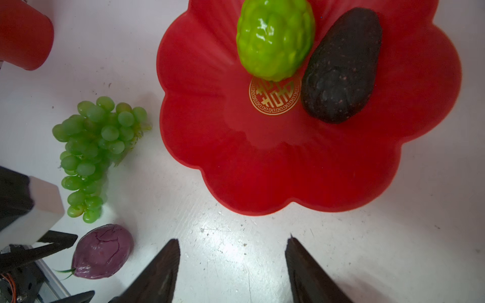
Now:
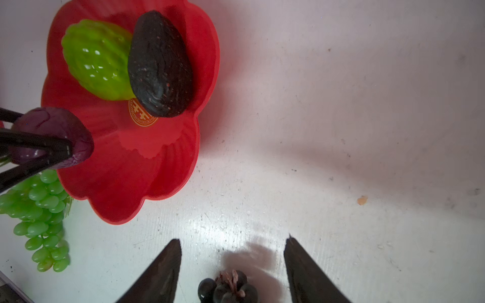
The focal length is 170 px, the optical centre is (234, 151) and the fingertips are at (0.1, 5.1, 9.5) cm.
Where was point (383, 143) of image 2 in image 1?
out of view
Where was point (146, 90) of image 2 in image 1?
[344, 90]
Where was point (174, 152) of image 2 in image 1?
[299, 154]
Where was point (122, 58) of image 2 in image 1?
[306, 41]
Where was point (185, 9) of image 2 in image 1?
[415, 30]
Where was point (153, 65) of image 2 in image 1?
[368, 70]
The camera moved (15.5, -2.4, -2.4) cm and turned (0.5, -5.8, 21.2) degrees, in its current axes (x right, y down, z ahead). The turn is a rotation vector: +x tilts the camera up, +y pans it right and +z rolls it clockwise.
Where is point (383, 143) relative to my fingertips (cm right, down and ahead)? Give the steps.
Match in image 1: out of view, so can't triangulate
Depth by eye: about 13.5 cm
Right of the camera = (x - centre x) * depth / focal length = (383 - 234) * 13.5 / 170 = 11.8 cm
Down from the camera = (y - centre y) * depth / focal length = (143 - 151) * 13.5 / 170 = -0.6 cm
Offset = (right, down, depth) - fingertips = (11.8, -0.6, 13.5) - (0.1, 5.1, 9.5) = (11.7, -5.7, 4.0) cm
If I closed now, would that point be between the fingertips? no
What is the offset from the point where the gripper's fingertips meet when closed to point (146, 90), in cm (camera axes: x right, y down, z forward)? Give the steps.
Match in image 1: (344, 90)
Lens distortion: small
With the camera's turn undone = (344, 90) rotated by (-0.5, 5.8, -21.2) degrees = (337, 47)
Disparity in x = 337 - 146 = 191 px
Pixels from centre = 337 - 234 = 103 px
Depth = (focal length * move right - pixels from centre * move ahead) / disparity = (170 * 15.5 - 103 * (-2.4)) / 191 = (2635 - (-247.2)) / 191 = 2882.2 / 191 = 15.1 cm
Right of the camera: about -7.8 cm
Down from the camera: about -5.1 cm
Offset = (right, down, depth) - fingertips = (-7.8, -5.1, 15.1) - (0.1, 5.1, 9.5) = (-7.9, -10.2, 5.6) cm
If I closed now, would that point be between the fingertips? no
